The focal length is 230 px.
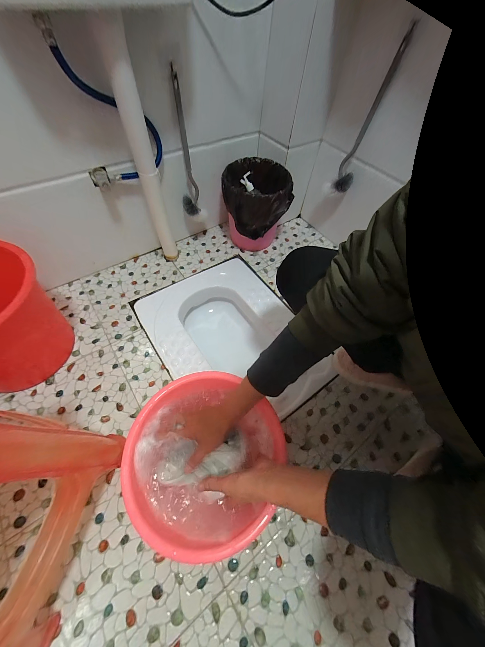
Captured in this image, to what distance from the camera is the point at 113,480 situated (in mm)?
500

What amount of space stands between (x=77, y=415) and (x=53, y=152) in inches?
24.75

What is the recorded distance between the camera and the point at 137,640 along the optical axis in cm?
38.5

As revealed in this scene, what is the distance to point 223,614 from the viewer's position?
406mm

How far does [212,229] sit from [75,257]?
51.2 centimetres

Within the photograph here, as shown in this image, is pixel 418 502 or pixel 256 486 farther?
pixel 256 486

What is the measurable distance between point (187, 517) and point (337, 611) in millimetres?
319

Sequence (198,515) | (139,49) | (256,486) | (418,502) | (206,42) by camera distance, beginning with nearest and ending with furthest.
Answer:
(418,502) → (256,486) → (198,515) → (139,49) → (206,42)

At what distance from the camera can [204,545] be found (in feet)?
1.25

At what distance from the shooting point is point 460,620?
0.686 feet

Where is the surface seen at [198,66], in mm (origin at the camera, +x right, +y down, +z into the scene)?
(-118, -683, 609)

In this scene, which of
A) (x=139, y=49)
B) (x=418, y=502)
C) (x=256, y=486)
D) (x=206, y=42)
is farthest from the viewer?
(x=206, y=42)

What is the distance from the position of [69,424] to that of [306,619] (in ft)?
2.01

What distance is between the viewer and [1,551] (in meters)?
0.43

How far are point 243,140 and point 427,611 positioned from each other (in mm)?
1108

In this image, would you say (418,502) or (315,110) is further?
(315,110)

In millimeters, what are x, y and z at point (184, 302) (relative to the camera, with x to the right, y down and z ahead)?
(-197, -70, 785)

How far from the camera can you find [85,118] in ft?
1.69

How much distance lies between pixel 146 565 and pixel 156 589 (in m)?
0.04

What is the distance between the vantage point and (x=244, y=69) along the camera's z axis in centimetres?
71.4

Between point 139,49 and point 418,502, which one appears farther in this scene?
point 139,49

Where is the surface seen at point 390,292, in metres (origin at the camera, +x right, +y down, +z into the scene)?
(0.166, -0.034, 0.258)

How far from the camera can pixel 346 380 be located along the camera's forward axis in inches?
25.78
